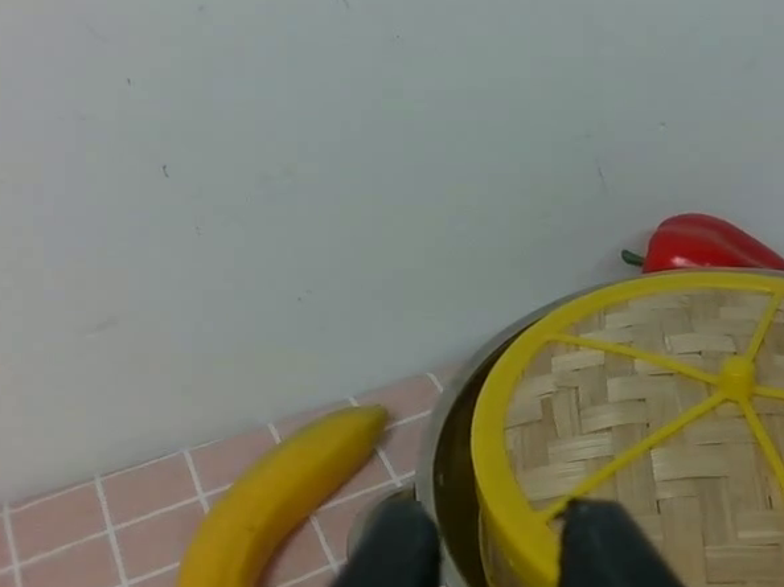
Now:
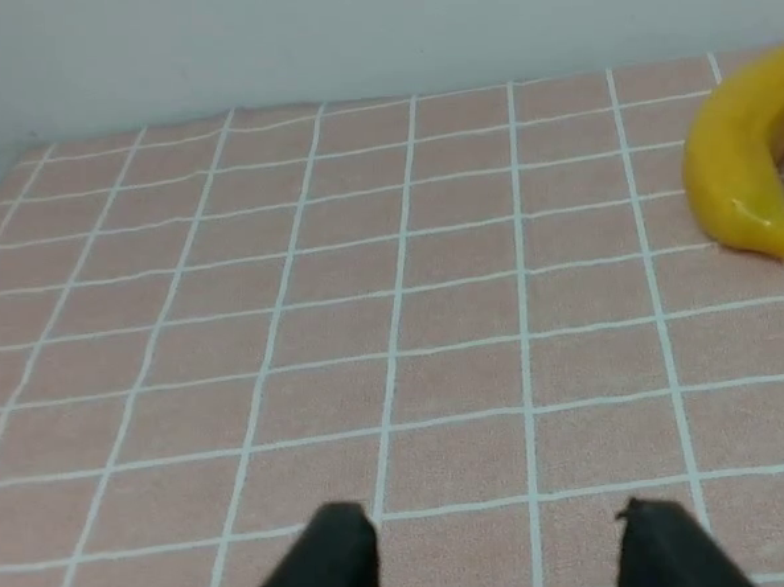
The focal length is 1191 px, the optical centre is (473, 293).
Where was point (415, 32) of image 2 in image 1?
out of view
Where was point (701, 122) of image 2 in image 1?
[184, 579]
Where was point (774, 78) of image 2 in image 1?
[238, 519]
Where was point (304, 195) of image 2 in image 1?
out of view
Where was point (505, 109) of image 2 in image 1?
[6, 545]
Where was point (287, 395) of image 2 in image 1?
out of view
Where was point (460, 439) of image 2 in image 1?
out of view
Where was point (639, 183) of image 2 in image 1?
out of view
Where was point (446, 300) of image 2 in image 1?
out of view
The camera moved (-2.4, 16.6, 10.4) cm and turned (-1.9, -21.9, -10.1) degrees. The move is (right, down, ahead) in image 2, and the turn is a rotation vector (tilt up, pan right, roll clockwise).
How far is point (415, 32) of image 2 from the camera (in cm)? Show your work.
Match in image 1: out of view, so can't triangulate
Depth by eye ≈ 56.3 cm
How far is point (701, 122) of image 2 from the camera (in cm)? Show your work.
Match in image 1: (184, 579)
Lens distortion: small
With the camera's turn undone = (184, 579) rotated by (1.9, 21.9, 10.1) degrees = (603, 517)
Shift in y = 517 - 122 = 395 px
Pixels from centre = 517 - 293 = 224 px
Depth = (focal length · move down - pixels from centre · move ahead) / shift = (1191 · 16.6 - 224 · 10.4) / 395 = (19770.6 - 2329.6) / 395 = 17441 / 395 = 44.2 cm
